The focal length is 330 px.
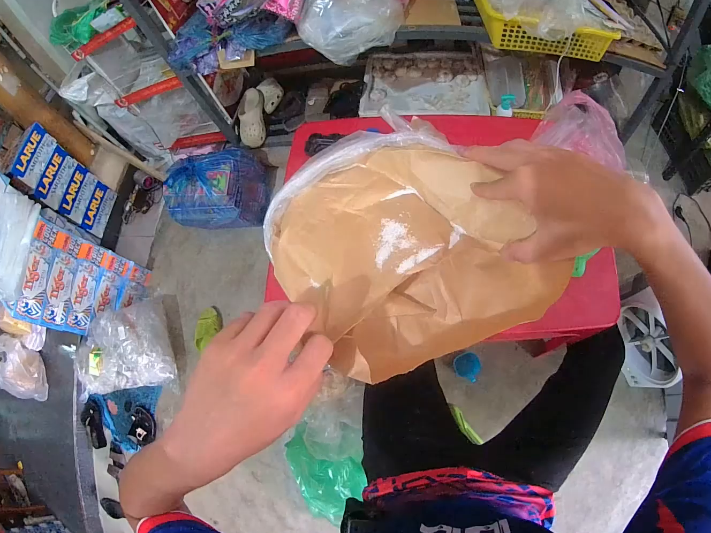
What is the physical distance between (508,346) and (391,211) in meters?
0.748

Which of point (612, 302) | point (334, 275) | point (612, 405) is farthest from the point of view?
point (612, 405)

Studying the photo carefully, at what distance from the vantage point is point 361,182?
371 mm

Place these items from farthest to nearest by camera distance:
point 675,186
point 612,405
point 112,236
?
point 112,236, point 675,186, point 612,405

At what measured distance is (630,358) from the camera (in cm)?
71.7

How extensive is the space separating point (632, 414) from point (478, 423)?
57.4cm

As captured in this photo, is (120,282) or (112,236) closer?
(120,282)

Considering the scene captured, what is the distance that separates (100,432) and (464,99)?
1.925 m

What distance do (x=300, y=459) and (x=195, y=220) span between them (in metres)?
0.838

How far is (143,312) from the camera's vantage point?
38.36 inches

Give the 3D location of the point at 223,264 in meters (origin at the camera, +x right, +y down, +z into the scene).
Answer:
(-0.471, -0.004, 1.113)

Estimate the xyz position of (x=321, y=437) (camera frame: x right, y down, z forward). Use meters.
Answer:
(-0.085, 0.413, 0.717)

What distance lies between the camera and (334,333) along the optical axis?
278mm

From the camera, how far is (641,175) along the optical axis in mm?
806

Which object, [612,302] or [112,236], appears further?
[112,236]

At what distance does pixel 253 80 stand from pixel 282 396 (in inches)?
52.89

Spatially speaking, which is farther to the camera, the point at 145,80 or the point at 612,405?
the point at 145,80

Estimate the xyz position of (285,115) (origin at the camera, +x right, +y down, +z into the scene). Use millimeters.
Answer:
(-265, -558, 1117)

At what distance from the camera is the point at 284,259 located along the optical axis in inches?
13.01

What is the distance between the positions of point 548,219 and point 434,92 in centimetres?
97.6

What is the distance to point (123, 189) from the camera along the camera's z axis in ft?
4.116

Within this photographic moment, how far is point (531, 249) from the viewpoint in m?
0.255

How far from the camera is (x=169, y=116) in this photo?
1.012 m
